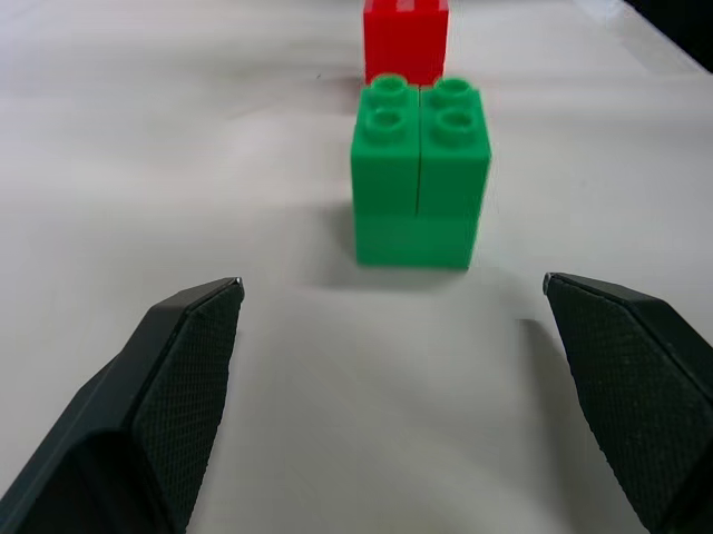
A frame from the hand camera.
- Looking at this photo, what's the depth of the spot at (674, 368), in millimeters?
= 61
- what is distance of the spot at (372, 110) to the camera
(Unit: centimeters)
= 10.6
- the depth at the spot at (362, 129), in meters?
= 0.102
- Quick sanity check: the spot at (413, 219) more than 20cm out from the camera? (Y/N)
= N.
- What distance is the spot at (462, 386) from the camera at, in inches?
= 3.8
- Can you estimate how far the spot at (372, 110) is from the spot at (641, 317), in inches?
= 2.8
